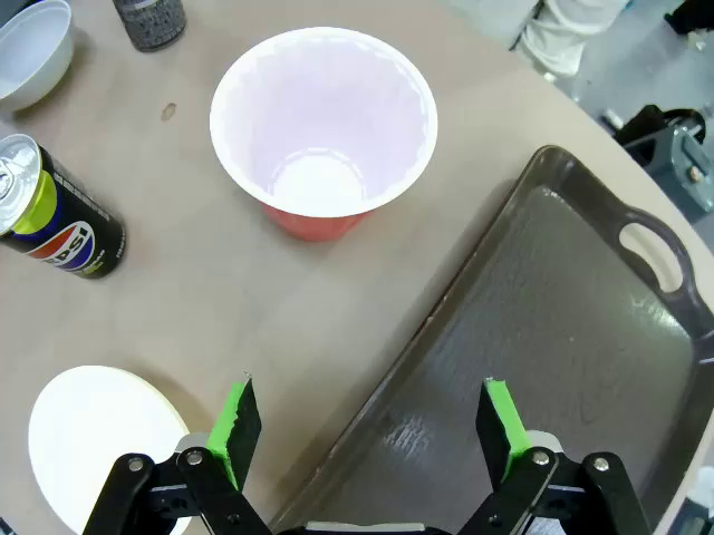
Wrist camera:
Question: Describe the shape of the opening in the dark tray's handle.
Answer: The opening is a rounded, elongated oval.

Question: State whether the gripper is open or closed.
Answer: It is open.

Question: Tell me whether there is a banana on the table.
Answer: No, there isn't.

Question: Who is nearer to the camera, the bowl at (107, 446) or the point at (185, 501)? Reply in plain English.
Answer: Of the bowl at (107, 446) and the point at (185, 501), the lower depth value goes to the point at (185, 501).

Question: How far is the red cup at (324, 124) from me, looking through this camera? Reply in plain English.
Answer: The depth of the red cup at (324, 124) is 230 mm.

